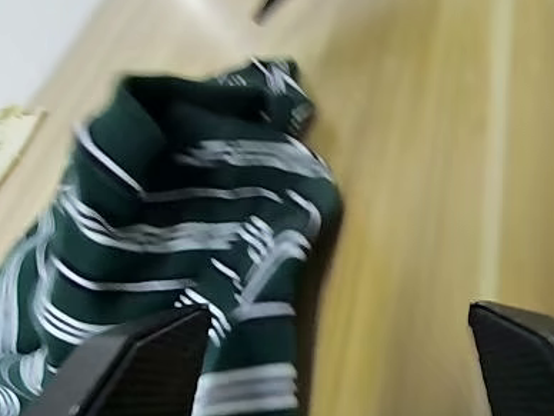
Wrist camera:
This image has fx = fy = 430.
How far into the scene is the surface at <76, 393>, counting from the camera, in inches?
about 2.4 in
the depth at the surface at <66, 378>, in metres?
about 0.065 m
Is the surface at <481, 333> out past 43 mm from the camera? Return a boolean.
true
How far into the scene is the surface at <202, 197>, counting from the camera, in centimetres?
about 19.9 cm
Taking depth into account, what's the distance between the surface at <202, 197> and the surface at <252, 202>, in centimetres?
about 2.3 cm
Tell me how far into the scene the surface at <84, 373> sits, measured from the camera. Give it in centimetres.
about 6.5 cm
